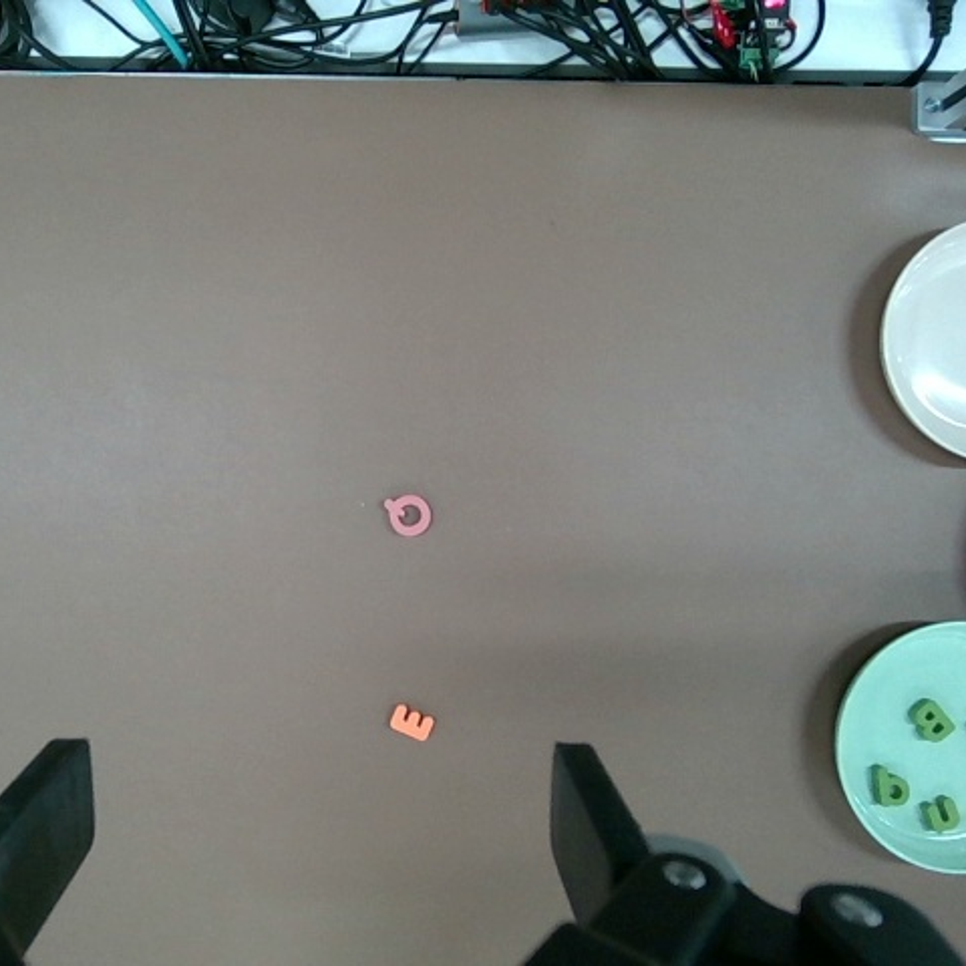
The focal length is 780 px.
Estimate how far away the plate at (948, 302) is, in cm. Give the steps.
Physical span ≈ 17.3 cm
Opposite edges: (944, 232), (944, 447)
Span in pixels = 447 − 232 = 215 px
Depth = focal length × physical span ÷ span in pixels = 780 × 17.3 ÷ 215 = 62.8 cm
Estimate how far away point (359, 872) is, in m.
0.632
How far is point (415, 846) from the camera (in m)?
0.632
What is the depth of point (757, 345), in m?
0.639
